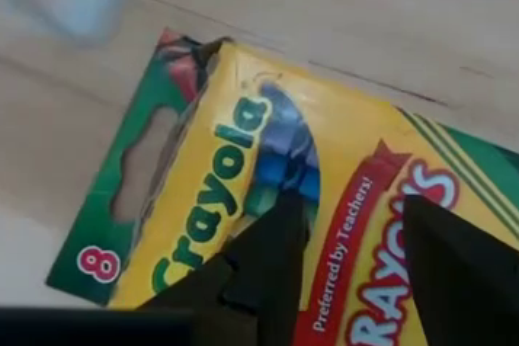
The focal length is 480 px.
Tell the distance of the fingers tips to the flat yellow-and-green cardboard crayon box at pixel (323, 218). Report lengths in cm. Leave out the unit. 1.1
